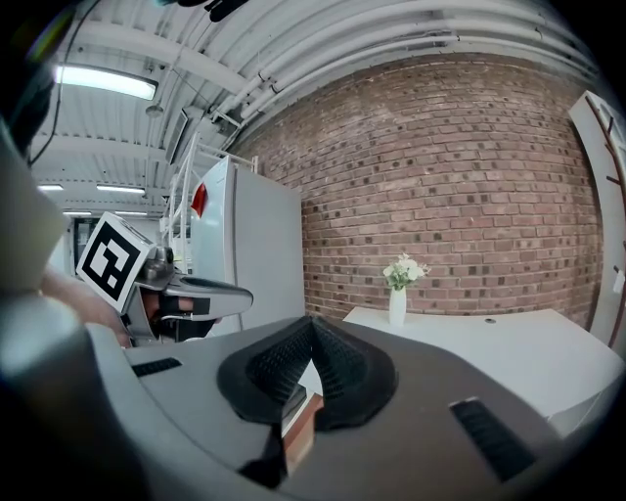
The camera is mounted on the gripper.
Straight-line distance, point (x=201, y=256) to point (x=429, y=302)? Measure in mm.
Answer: 1162 millimetres
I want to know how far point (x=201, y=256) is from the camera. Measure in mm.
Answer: 636 millimetres
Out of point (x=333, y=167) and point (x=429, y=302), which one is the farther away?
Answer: point (x=333, y=167)
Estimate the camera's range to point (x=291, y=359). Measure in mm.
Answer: 79 millimetres
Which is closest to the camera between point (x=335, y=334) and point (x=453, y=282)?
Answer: point (x=335, y=334)
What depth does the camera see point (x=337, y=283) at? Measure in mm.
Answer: 894 millimetres
